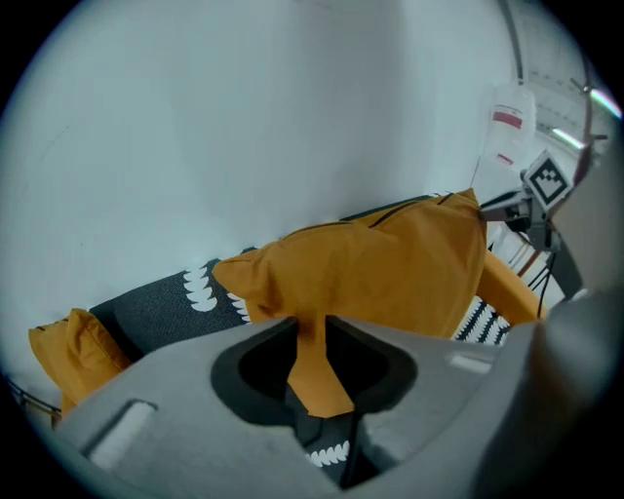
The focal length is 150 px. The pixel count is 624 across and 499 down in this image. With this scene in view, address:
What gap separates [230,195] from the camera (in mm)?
186

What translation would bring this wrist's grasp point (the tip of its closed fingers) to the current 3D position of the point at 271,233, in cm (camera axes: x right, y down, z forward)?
(-7.5, -7.6, 13.0)

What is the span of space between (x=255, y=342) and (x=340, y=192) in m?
0.261

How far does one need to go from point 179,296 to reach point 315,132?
0.323 meters

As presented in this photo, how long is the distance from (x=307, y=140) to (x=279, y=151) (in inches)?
1.76

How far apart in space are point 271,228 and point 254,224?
0.091ft

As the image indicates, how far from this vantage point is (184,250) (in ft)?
0.622

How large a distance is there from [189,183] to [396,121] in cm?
37.2

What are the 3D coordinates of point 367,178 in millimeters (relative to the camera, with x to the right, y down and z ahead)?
(111, -137, 268)

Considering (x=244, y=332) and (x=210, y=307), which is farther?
(x=210, y=307)

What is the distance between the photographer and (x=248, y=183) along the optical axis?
0.188 metres

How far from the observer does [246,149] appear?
162mm

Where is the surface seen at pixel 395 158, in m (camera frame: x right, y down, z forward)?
(0.182, -0.194, 0.267)

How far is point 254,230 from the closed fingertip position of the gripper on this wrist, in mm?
172

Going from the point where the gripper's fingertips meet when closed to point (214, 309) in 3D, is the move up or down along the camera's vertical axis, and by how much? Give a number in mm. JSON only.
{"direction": "down", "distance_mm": 46}

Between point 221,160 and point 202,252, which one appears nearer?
point 221,160

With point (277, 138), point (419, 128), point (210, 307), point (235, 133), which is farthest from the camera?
point (419, 128)

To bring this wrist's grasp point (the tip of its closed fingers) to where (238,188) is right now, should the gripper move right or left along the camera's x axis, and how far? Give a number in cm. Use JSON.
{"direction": "left", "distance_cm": 11.0}

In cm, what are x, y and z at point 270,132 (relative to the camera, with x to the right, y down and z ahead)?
(-5.4, -15.2, 16.1)

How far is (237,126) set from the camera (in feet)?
0.460

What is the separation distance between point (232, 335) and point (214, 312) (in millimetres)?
189

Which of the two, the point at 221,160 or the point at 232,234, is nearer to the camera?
the point at 221,160

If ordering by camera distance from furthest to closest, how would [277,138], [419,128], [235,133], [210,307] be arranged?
1. [419,128]
2. [210,307]
3. [277,138]
4. [235,133]

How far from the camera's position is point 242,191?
0.190 metres

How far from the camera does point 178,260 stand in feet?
0.618

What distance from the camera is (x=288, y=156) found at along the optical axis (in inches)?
7.47

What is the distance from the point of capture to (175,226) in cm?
16.9
